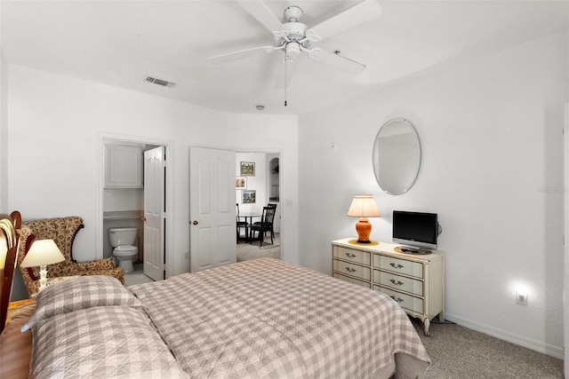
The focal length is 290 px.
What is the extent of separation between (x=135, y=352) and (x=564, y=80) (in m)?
3.31

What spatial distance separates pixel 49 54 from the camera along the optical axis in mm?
2592

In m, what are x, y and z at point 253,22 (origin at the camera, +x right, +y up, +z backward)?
(-0.22, 1.21, -2.08)

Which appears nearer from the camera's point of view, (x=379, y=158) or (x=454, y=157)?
(x=454, y=157)

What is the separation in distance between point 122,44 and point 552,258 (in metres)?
3.91

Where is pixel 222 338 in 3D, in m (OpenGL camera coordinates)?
(-0.28, -0.68, -1.31)

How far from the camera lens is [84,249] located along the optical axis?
3.18 meters

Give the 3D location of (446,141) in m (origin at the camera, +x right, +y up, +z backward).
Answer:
(1.63, 0.48, -2.89)

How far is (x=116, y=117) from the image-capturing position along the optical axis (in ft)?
11.2

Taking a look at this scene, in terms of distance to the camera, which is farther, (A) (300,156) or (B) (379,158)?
(A) (300,156)

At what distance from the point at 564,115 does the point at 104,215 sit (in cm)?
576

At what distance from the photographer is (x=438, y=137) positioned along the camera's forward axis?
295 cm

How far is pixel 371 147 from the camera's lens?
3.60 m

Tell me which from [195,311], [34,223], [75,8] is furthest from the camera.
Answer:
[34,223]

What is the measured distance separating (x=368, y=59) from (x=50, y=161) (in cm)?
335

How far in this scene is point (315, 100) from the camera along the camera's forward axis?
155 inches

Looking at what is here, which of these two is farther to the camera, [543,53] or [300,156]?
[300,156]

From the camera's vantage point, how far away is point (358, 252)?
10.2 feet

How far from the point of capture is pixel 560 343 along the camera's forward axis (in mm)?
2223

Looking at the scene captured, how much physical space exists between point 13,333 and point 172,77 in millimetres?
2570

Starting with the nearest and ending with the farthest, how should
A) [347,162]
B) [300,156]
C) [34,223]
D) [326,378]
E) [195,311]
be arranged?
[326,378] < [195,311] < [34,223] < [347,162] < [300,156]

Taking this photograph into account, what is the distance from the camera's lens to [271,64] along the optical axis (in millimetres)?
2787

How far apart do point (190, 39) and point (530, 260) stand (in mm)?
3324
